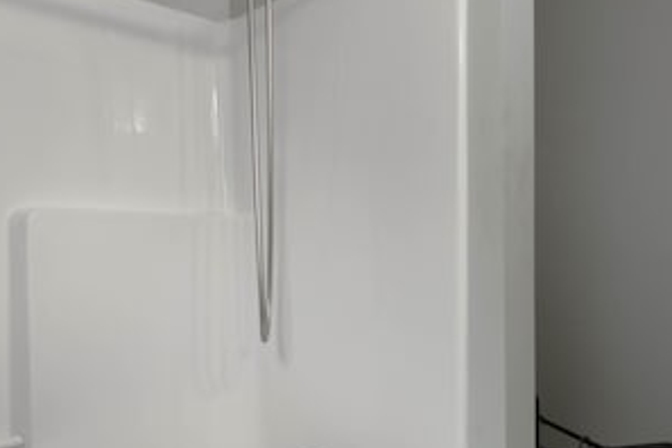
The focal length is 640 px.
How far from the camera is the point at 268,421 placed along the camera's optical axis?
137cm

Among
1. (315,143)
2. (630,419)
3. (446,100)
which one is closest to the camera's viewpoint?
(446,100)

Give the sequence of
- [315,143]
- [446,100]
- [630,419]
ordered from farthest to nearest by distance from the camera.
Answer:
1. [630,419]
2. [315,143]
3. [446,100]

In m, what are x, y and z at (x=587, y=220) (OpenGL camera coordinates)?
(0.99, 0.01, -2.48)

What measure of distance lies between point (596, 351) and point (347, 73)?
1.74 meters

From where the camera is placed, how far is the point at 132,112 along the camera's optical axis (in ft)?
4.48

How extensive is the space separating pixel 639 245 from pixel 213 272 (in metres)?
1.65

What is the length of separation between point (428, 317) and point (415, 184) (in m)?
0.22

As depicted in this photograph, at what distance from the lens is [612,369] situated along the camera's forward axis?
2.36 metres

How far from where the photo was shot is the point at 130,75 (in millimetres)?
1365

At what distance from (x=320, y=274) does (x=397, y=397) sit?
0.92ft

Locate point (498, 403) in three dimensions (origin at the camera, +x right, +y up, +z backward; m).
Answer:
(0.27, -0.30, -1.02)

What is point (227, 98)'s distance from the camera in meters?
1.51

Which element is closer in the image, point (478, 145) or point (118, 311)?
point (478, 145)

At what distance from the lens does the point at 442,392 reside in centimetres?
103

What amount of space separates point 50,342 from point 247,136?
587 millimetres

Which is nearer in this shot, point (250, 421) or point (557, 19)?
point (250, 421)

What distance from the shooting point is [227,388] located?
1.40 m

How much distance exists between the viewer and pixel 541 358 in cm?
259

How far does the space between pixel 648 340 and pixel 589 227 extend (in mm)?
483

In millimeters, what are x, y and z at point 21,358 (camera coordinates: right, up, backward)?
(-554, -242, -1153)

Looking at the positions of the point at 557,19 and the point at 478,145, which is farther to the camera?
the point at 557,19

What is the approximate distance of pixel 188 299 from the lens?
1.37 m
